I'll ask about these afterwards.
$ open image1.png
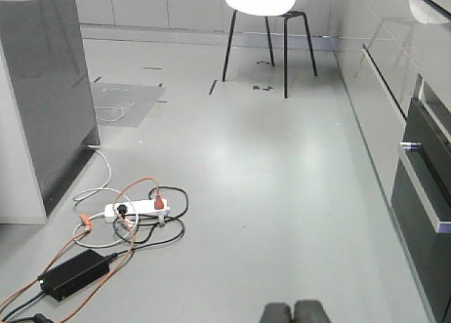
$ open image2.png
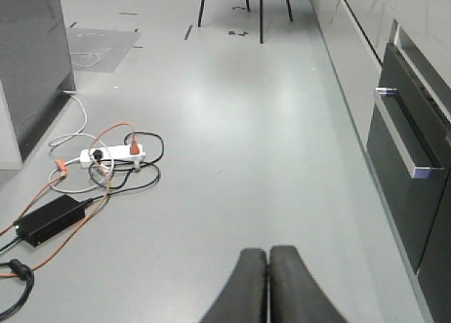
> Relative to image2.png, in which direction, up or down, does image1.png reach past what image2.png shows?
Up
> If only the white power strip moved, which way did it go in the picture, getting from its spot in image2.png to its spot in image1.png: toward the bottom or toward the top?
Toward the bottom
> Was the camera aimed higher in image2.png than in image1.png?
No
